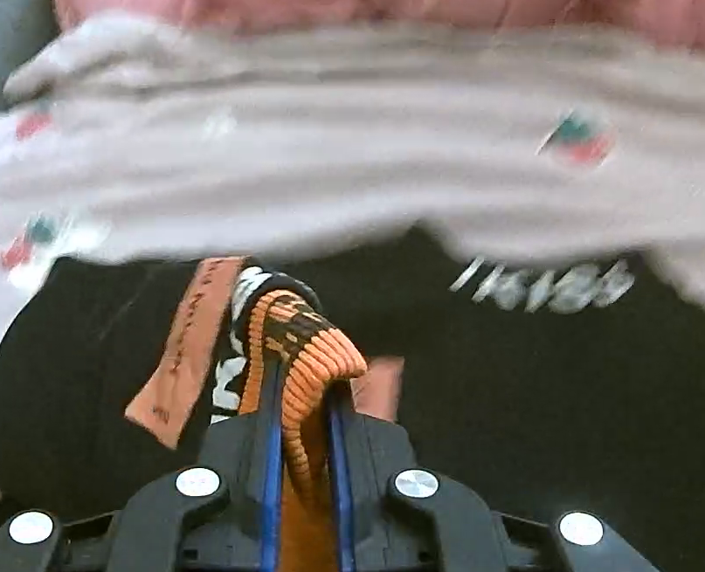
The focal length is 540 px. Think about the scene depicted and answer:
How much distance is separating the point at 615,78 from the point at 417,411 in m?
0.33

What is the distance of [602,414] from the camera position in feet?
0.71

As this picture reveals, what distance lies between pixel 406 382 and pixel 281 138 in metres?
0.26

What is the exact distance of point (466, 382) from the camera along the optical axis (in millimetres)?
241

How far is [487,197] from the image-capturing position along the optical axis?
0.33 meters

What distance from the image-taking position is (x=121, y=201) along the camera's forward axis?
0.40 m

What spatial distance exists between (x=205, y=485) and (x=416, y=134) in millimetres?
359

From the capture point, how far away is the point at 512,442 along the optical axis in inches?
8.45

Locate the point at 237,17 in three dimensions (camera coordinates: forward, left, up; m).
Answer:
(0.512, 0.120, 0.287)

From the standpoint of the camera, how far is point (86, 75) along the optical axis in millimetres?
568

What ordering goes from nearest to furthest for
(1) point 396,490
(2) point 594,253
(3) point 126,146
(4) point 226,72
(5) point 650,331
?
(1) point 396,490, (5) point 650,331, (2) point 594,253, (3) point 126,146, (4) point 226,72

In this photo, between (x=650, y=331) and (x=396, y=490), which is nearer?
(x=396, y=490)

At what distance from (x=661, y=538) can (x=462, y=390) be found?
0.374 ft

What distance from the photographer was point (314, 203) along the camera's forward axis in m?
0.36

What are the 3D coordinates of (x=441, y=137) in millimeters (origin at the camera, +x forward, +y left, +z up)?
(385, -68, 109)

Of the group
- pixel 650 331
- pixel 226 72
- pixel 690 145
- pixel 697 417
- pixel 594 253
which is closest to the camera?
pixel 697 417

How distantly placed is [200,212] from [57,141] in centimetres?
25.8

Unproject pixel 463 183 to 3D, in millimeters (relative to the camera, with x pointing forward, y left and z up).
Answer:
(345, -74, 66)

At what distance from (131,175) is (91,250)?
0.09 meters

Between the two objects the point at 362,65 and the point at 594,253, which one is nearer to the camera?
the point at 594,253

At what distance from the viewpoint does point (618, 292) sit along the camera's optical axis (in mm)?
260

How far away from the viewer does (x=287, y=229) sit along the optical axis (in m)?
0.35
